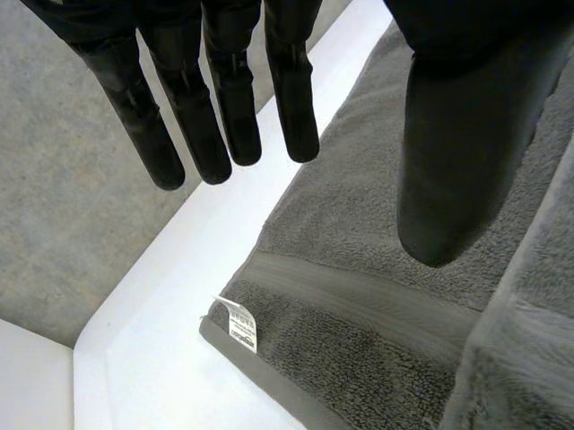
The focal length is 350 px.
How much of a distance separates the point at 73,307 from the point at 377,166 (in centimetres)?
57.0

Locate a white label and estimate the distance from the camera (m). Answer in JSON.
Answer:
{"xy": [238, 322], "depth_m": 0.324}

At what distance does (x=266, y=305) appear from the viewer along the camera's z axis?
12.64 inches

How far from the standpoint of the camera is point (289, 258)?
34.2 centimetres

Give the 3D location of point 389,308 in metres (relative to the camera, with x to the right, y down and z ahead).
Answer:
(0.068, 0.061, 0.236)

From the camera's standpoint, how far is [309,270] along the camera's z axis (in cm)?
31.0

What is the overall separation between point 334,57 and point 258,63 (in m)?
0.164

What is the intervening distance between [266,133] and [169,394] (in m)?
0.427

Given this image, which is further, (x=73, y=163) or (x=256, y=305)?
(x=73, y=163)

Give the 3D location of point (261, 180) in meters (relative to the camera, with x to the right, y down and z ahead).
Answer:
(-0.038, -0.054, 0.509)

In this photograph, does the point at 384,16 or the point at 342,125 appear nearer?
the point at 342,125

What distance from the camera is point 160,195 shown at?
0.649 metres

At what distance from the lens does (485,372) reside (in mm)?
175

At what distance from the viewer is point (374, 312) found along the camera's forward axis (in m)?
0.242

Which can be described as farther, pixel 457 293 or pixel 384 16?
pixel 384 16

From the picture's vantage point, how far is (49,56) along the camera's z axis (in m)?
0.525

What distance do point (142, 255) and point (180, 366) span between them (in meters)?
0.340

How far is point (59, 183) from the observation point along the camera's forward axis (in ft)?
1.849
